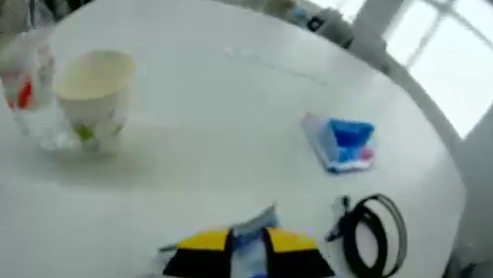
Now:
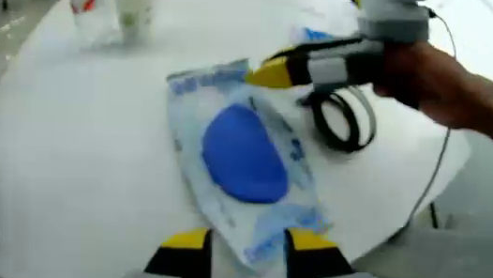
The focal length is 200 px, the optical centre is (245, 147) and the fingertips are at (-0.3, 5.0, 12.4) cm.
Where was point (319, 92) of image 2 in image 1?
[349, 214]
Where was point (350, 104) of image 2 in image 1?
[380, 219]
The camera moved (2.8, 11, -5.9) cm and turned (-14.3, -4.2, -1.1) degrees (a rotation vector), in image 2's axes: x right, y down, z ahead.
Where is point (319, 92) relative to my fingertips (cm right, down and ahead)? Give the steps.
In image 1: (349, 214)
Lens distortion: too large to triangulate
Depth by eye ≈ 25.5 cm
Right of the camera ≈ 10.2 cm
Down from the camera ≈ -7.6 cm
Offset = (right, down, depth) - fingertips = (10.2, -7.6, 25.5) - (-0.3, 5.0, 12.4) = (10.5, -12.6, 13.1) cm
Between the fingers? no
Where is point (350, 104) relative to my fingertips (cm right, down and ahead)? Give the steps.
In image 1: (380, 219)
Lens distortion: too large to triangulate
Depth by eye ≈ 27.1 cm
Right of the camera ≈ 16.0 cm
Down from the camera ≈ -6.5 cm
Offset = (right, down, depth) - fingertips = (16.0, -6.5, 27.1) - (-0.3, 5.0, 12.4) = (16.3, -11.5, 14.7) cm
Between the fingers? no
